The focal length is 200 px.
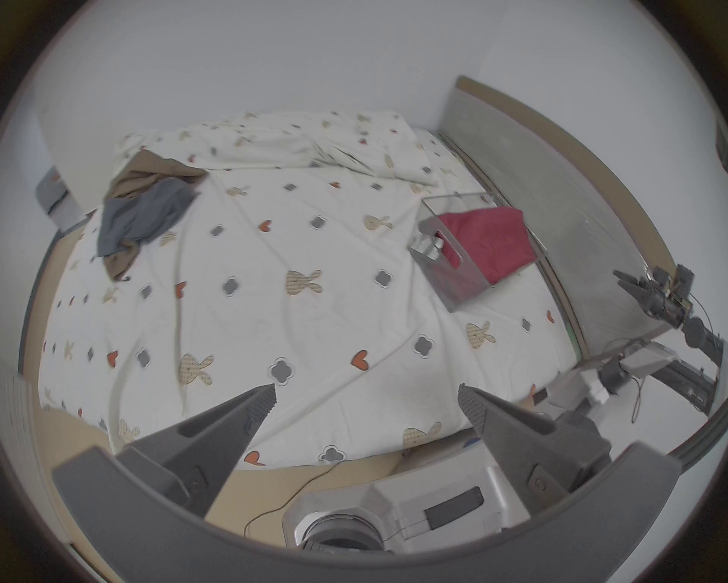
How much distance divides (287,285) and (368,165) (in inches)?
20.09

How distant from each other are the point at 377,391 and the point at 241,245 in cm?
45.8

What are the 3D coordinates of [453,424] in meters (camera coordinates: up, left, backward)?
(-0.259, -0.176, -0.321)

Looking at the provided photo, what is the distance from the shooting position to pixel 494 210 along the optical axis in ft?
1.476

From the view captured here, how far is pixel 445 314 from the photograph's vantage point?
42.9cm

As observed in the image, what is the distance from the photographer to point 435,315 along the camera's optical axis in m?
0.425

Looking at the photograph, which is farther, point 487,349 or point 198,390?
point 487,349

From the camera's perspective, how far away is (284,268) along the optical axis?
426mm

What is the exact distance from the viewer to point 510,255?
407mm

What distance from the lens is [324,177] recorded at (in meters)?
0.606

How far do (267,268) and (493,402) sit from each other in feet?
1.500

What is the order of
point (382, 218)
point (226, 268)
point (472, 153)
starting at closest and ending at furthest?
point (226, 268) < point (382, 218) < point (472, 153)

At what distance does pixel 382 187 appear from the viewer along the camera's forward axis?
0.621 m

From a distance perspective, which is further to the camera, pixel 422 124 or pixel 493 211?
pixel 422 124

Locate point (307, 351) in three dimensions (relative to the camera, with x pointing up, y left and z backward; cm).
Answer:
(-10.9, 10.5, -35.2)

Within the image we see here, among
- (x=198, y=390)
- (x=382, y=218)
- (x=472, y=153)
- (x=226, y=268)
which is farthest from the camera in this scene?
(x=472, y=153)

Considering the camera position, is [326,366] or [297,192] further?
[297,192]

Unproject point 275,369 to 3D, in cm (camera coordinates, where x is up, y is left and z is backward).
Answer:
(-13.9, 16.1, -32.6)

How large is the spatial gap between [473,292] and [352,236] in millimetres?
315

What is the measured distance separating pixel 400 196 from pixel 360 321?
17.80 inches

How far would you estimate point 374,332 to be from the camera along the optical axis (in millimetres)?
389

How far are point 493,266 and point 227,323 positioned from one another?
588 millimetres

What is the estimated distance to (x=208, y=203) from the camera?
1.597ft
